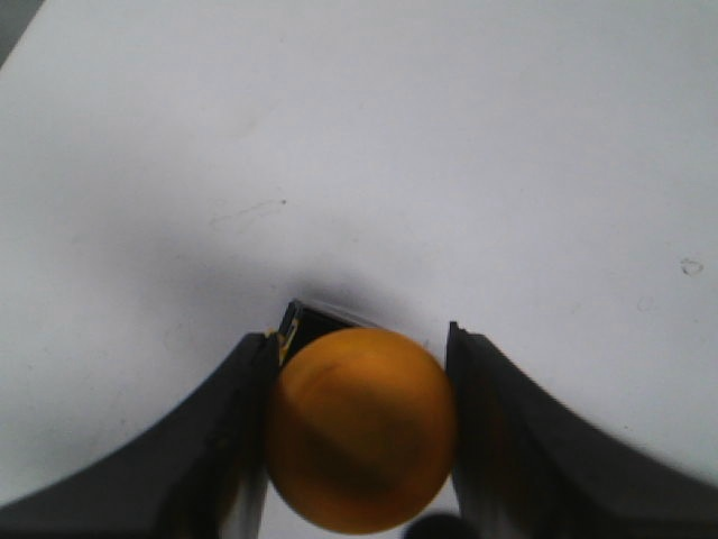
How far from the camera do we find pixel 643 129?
8.12 inches

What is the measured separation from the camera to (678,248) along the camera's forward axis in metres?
0.208

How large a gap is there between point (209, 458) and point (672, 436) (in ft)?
0.639

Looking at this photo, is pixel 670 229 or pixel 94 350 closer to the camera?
pixel 94 350

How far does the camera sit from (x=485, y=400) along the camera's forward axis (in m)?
0.099

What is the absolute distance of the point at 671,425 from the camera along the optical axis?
20.6cm

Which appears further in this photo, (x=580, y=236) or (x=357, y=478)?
(x=580, y=236)

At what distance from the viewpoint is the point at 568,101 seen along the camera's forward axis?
200 millimetres

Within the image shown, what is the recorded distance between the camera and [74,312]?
0.168m

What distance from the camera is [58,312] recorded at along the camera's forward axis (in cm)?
16.7

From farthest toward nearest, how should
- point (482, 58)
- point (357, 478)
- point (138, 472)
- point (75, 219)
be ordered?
1. point (482, 58)
2. point (75, 219)
3. point (357, 478)
4. point (138, 472)

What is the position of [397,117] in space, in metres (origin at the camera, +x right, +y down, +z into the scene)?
(0.013, -0.043, 0.188)

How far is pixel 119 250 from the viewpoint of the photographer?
171 mm

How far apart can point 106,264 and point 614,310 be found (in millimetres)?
175

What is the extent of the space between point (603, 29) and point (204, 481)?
0.667 ft

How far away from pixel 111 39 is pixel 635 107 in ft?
0.598

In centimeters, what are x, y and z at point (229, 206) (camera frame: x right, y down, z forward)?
(-4.2, -1.2, 17.7)

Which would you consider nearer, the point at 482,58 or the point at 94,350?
the point at 94,350

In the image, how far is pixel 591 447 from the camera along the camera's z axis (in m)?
0.077

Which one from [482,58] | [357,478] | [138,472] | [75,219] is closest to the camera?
[138,472]

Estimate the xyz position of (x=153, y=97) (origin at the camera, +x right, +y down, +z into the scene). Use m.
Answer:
(-0.065, -0.046, 0.173)

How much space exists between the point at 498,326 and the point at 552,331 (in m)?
0.021

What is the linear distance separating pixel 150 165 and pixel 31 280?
0.159 ft
